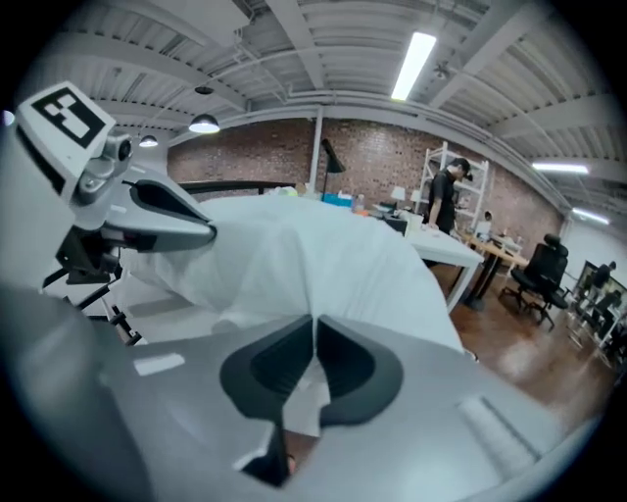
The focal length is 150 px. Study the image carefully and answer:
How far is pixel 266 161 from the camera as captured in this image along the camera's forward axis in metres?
2.966

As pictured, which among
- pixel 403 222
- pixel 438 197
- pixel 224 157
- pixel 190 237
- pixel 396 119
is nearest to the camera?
pixel 190 237

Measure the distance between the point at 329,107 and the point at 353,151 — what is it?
3.418ft

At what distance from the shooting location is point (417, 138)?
2.105m

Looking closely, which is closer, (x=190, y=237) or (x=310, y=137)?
(x=190, y=237)

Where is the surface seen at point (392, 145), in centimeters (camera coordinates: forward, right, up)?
(229.2, 146.0, 186.6)

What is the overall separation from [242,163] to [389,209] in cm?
339.3

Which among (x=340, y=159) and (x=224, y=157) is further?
(x=224, y=157)

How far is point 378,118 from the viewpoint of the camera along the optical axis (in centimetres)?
214.6

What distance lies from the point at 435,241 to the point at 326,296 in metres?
1.009

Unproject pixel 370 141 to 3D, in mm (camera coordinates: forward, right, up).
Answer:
(2371, 1059, 1949)

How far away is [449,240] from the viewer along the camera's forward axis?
0.852m

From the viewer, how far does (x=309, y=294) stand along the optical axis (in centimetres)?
11.3

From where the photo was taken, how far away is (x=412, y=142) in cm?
216.3

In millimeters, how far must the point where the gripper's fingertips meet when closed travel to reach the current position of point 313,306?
9

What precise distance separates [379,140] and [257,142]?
2.628 metres

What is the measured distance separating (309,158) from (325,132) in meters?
0.613

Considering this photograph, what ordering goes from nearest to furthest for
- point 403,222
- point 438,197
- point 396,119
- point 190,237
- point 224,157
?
point 190,237, point 403,222, point 438,197, point 396,119, point 224,157

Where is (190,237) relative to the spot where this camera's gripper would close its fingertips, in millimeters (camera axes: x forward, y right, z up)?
(2, -104, 59)

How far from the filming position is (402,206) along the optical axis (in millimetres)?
2622

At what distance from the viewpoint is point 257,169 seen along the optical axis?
307.9cm

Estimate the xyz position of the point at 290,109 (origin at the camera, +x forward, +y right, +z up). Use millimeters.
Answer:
(2336, -492, 2723)

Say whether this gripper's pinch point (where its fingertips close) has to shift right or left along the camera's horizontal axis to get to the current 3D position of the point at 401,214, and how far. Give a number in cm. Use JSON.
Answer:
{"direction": "right", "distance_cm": 51.3}

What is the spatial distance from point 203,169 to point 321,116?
358.8cm

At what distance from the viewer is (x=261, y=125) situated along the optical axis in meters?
2.703

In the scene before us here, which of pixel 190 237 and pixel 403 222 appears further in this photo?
pixel 403 222
